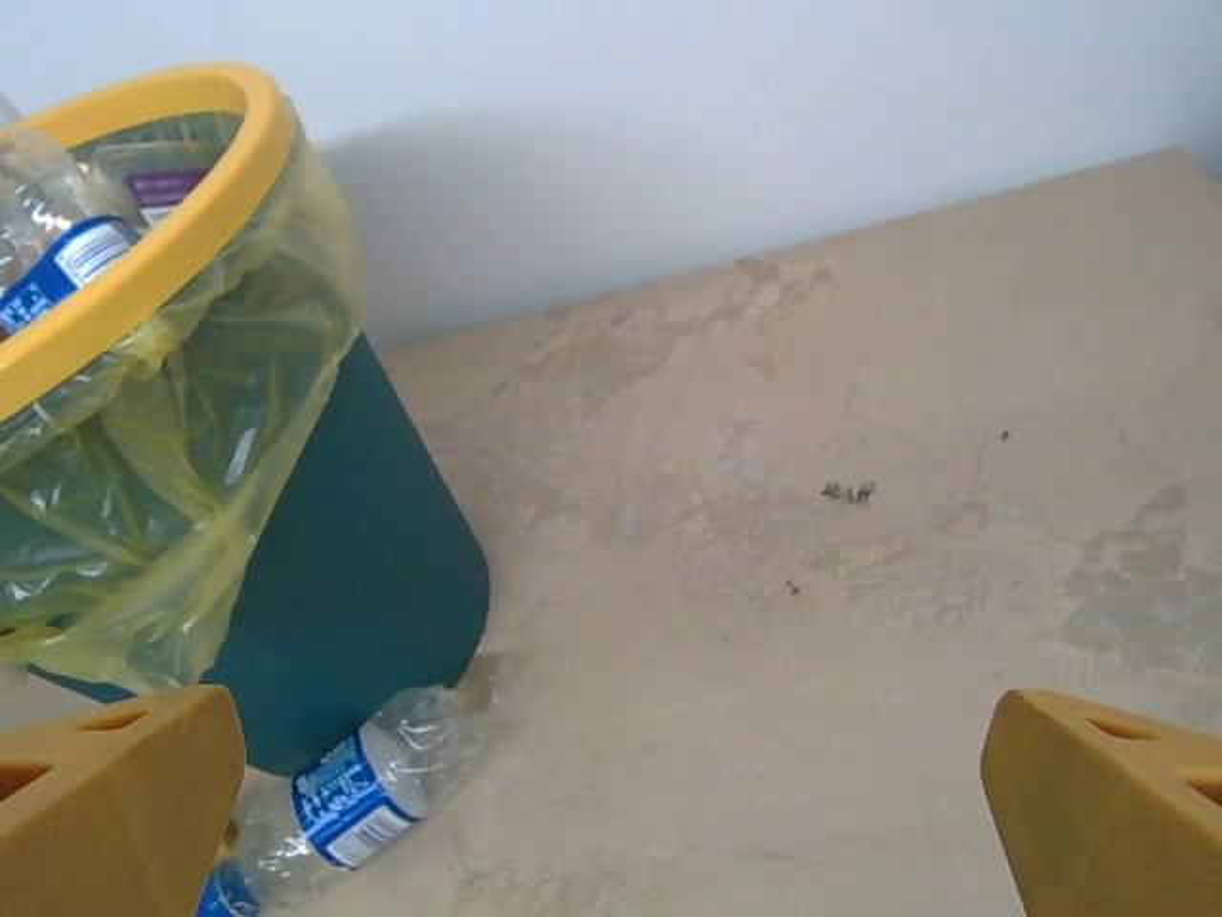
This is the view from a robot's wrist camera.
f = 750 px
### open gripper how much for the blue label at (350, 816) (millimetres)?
41

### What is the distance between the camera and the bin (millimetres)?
359

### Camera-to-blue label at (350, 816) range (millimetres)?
358

